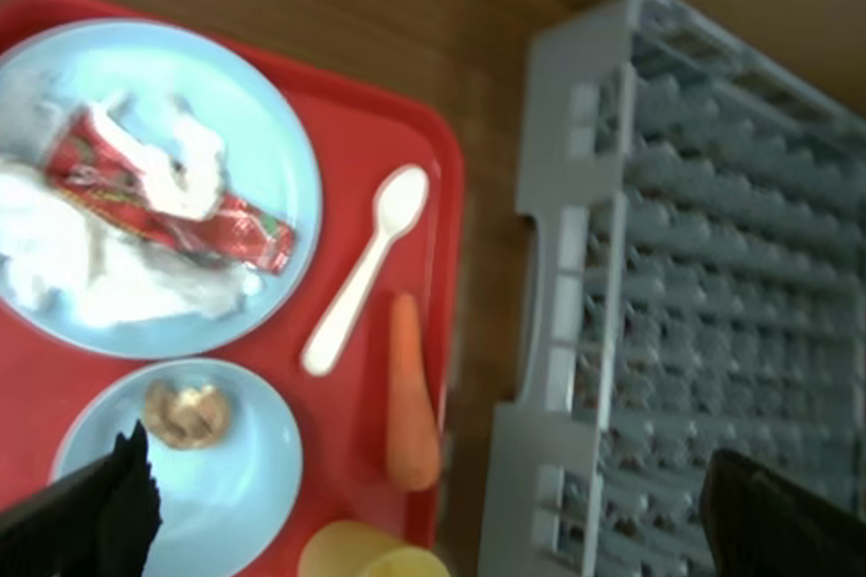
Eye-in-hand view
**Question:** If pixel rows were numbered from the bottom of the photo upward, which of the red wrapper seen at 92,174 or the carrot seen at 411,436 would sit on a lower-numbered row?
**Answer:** The carrot

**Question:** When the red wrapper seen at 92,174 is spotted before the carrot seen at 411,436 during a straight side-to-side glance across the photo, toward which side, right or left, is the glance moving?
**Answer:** Right

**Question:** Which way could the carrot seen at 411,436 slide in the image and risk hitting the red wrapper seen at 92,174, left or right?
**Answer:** Left

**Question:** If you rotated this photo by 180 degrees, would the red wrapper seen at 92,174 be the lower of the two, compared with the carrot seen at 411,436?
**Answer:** Yes

